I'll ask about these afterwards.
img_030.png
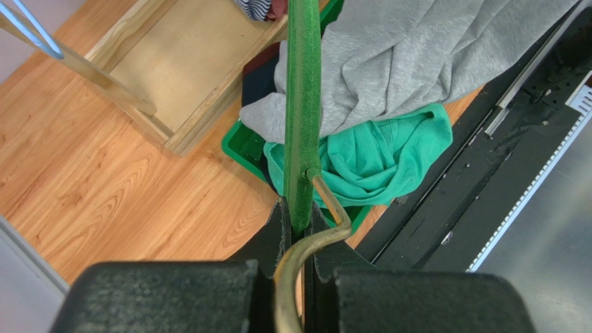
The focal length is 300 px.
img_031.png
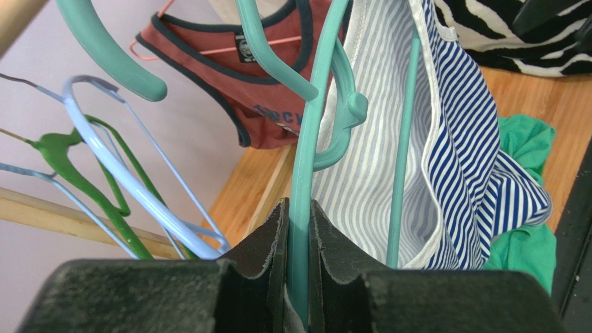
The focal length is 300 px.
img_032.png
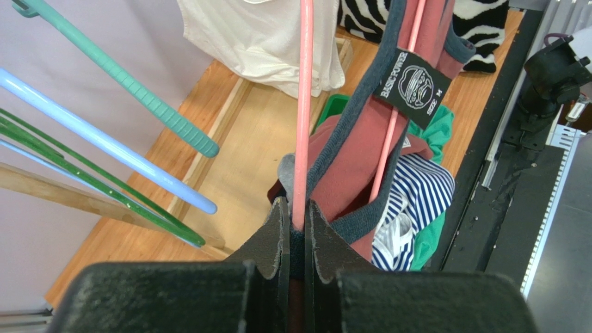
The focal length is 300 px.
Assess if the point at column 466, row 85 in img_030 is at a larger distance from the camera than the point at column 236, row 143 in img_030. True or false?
False
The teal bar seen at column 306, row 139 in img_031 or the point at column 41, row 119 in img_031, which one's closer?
teal bar seen at column 306, row 139 in img_031
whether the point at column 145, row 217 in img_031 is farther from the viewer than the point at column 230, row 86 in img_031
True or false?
True
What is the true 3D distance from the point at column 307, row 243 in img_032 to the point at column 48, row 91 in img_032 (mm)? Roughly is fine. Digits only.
683
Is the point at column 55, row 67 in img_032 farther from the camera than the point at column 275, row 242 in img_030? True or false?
True
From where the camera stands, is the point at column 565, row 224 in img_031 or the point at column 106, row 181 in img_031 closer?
point at column 565, row 224 in img_031
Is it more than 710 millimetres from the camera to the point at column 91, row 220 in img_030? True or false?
False
